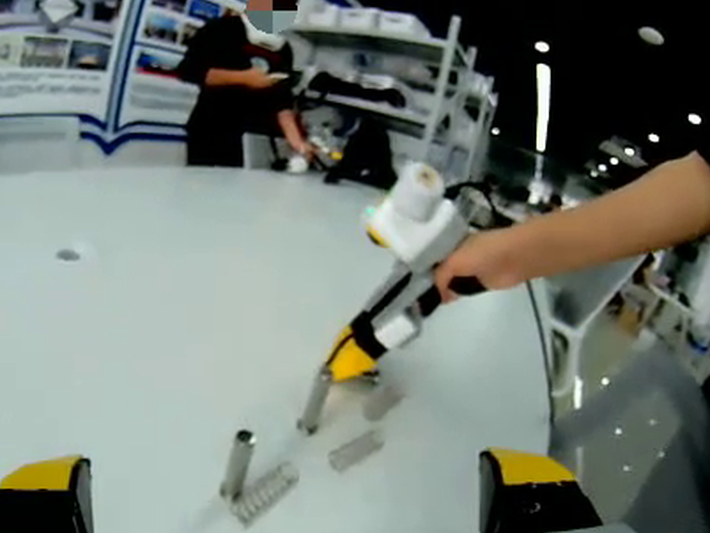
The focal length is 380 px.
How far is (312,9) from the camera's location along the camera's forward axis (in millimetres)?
2783

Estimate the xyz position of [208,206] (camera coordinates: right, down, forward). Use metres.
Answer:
(-0.318, -0.136, 0.772)

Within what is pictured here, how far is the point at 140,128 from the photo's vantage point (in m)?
1.97

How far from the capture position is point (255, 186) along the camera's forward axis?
113.0 centimetres

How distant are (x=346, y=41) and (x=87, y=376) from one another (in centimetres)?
310.6

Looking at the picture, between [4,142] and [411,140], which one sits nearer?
[4,142]

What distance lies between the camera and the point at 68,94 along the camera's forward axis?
144.8 cm

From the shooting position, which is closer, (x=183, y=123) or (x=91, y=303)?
(x=91, y=303)

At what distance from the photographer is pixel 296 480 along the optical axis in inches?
8.86

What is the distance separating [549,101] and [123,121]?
503.2cm

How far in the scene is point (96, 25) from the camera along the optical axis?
138.9 centimetres

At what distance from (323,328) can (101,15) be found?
2.20 m

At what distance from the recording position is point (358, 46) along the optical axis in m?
2.77

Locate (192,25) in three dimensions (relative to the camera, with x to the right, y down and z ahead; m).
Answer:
(-0.974, -1.617, 1.928)

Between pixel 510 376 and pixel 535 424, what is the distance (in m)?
0.10

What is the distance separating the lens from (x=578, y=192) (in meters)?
4.54

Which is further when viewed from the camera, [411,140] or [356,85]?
[411,140]

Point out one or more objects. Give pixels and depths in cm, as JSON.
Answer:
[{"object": "person", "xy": [245, 62], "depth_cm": 138.6}]
